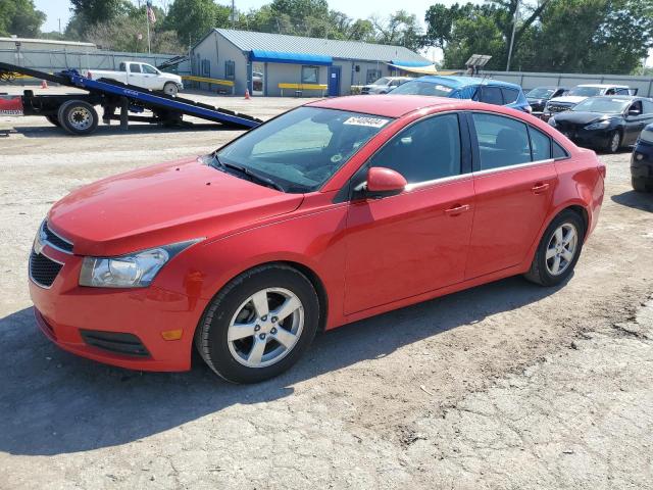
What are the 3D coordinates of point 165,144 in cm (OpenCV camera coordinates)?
(-388, -243, 1332)

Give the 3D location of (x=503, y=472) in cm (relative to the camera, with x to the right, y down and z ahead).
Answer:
(86, 110, 268)

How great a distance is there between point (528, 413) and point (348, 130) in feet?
7.19

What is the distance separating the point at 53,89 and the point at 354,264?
33.5 metres

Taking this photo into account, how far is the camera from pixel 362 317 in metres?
3.68

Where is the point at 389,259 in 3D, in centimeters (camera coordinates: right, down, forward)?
(42, 10, 365)

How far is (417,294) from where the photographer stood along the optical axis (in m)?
3.93

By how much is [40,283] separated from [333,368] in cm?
181

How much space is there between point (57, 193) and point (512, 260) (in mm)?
6386

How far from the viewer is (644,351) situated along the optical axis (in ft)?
12.9

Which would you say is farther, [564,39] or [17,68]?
[564,39]

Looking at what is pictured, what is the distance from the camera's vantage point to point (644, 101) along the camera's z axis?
15195mm

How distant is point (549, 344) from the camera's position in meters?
3.97

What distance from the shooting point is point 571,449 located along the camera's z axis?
9.37 feet

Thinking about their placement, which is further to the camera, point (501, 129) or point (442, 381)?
point (501, 129)

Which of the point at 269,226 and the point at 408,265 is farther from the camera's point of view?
the point at 408,265

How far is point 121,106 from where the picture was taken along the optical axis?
1516 cm

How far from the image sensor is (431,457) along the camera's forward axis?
2.76 meters

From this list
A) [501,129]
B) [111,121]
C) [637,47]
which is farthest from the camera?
[637,47]

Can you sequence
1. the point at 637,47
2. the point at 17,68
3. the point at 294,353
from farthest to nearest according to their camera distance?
the point at 637,47 → the point at 17,68 → the point at 294,353

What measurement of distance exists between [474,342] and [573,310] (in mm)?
1151

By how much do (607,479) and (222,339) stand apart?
81.4 inches

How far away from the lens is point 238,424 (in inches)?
116
